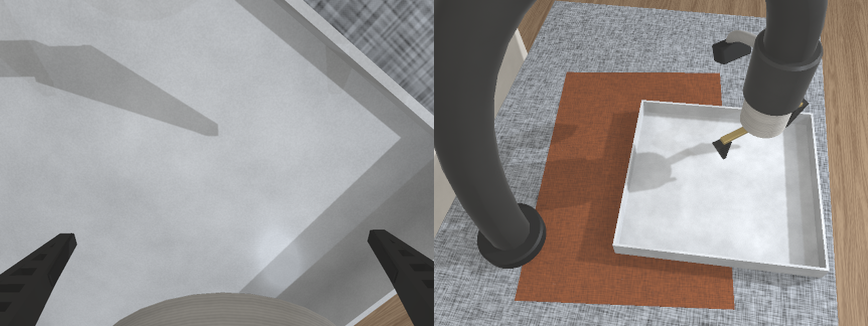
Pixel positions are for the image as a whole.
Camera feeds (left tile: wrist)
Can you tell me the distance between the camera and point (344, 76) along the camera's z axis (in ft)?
0.442

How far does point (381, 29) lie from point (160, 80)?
0.090m

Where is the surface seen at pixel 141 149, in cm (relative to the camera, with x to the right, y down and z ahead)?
(-3.4, -0.6, 15.0)

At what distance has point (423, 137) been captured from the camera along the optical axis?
14.6 centimetres

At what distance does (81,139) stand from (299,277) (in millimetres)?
133

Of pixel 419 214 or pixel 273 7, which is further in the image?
pixel 419 214

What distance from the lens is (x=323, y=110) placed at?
5.56 inches

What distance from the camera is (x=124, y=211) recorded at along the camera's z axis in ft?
0.541

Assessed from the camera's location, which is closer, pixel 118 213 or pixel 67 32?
pixel 67 32

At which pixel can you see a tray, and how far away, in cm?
(205, 156), 15.1 cm

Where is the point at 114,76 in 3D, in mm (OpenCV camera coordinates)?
(-42, -35, 136)

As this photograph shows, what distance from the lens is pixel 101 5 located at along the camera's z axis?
0.408 feet

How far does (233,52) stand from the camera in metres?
0.131

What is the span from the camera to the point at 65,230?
17.1cm

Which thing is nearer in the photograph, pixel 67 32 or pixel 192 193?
pixel 67 32

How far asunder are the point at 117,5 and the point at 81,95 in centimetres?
3.9

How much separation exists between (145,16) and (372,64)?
8.3cm

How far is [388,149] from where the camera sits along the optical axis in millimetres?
149
